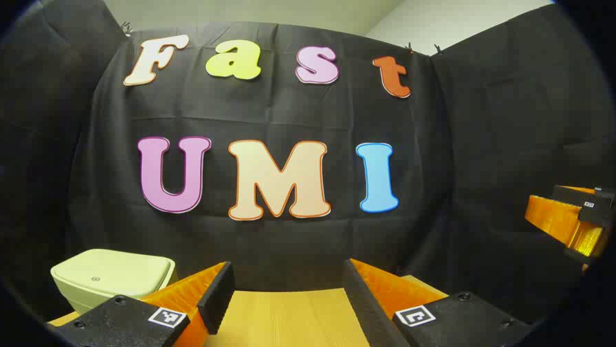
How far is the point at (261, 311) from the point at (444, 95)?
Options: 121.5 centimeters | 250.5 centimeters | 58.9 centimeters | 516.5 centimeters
121.5 centimeters
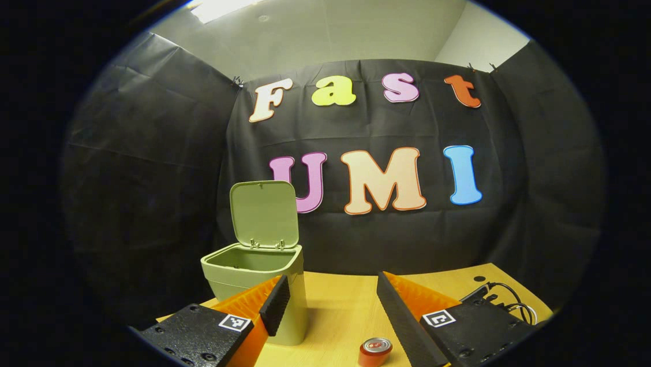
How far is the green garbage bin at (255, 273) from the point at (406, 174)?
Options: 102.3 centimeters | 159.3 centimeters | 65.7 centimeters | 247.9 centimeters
65.7 centimeters
